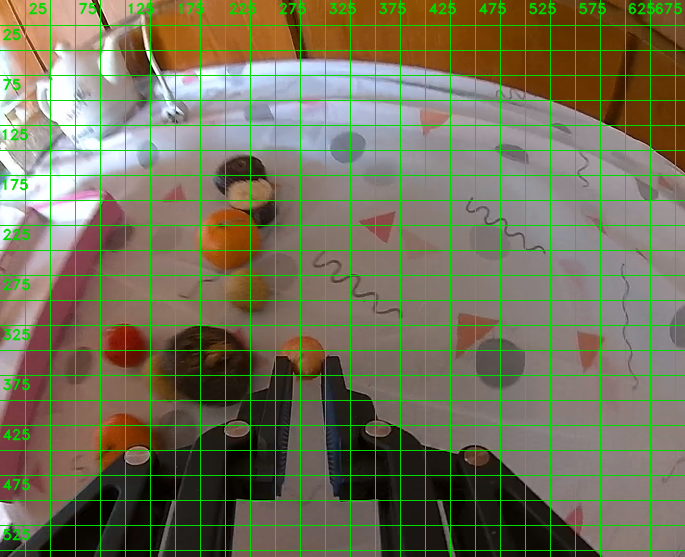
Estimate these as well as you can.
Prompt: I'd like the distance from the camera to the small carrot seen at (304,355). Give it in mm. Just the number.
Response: 129

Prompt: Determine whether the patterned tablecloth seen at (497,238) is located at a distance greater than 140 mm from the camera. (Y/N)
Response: Y

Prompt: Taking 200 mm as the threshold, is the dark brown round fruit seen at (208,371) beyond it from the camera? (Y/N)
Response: N

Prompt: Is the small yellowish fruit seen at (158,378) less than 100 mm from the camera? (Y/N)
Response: N

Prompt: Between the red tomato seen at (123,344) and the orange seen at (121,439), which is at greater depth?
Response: red tomato

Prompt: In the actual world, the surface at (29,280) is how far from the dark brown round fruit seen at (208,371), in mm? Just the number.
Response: 288

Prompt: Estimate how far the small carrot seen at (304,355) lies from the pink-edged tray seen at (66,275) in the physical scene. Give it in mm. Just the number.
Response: 221

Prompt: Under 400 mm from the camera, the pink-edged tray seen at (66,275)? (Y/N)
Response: Y

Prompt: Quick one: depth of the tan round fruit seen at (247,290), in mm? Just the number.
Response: 186

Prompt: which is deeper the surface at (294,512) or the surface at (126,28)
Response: surface at (126,28)

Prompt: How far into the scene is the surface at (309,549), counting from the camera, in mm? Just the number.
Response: 119

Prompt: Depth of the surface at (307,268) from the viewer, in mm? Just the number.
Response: 212

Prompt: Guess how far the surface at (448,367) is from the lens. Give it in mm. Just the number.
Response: 169

